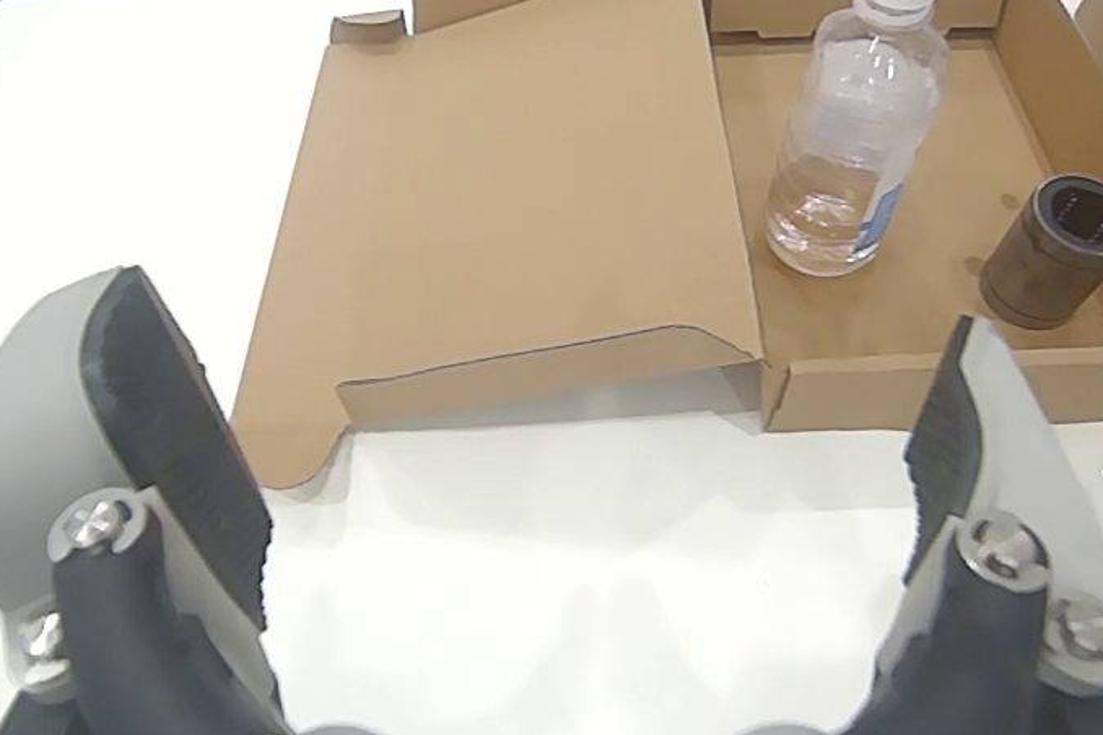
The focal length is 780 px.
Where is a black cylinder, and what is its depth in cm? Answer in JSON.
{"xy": [1076, 225], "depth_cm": 38.6}
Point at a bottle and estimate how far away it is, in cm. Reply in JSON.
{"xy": [880, 64], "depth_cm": 32.2}
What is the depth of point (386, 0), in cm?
60.0
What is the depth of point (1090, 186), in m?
0.378
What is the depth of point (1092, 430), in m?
0.380
